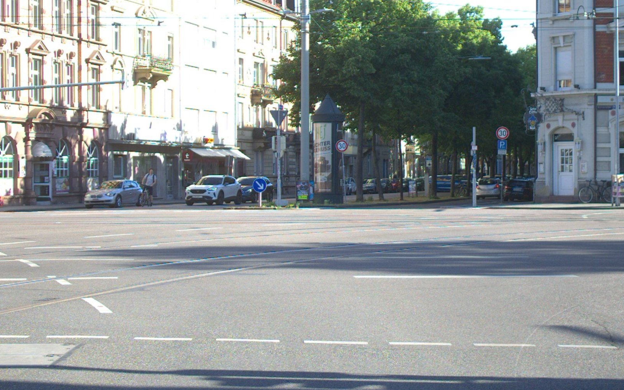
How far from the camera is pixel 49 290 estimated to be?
1488cm

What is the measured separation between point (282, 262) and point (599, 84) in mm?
41069

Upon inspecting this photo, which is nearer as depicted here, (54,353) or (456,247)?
(54,353)

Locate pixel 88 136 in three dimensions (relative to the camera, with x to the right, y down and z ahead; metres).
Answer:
(-12.36, -3.21, 72.84)

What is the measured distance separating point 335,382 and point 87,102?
65.5m

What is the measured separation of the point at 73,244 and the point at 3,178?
4154cm

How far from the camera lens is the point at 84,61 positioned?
7259 centimetres

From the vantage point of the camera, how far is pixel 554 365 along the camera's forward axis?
32.7 ft

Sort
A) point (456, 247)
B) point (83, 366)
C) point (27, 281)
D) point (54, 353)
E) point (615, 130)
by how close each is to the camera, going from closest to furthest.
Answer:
point (83, 366), point (54, 353), point (27, 281), point (456, 247), point (615, 130)

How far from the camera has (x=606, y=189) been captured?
5730cm

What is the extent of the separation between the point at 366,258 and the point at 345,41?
4824cm

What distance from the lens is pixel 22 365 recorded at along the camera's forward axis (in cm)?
939

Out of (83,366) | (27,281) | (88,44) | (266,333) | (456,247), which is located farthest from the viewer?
(88,44)

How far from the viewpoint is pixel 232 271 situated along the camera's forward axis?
17.6 metres

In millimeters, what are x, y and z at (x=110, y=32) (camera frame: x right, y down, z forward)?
(-11529, -9229, 75525)

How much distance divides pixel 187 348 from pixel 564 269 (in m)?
9.14

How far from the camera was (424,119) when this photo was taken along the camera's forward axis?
7957 cm

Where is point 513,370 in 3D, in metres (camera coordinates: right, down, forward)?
(1.48, 1.28, 9.73)

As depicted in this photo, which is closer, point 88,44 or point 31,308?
point 31,308

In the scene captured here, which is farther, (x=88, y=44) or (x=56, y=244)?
(x=88, y=44)

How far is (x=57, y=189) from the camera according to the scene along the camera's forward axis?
230 ft

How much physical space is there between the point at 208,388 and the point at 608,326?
5.10m

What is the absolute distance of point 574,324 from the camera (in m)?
12.6
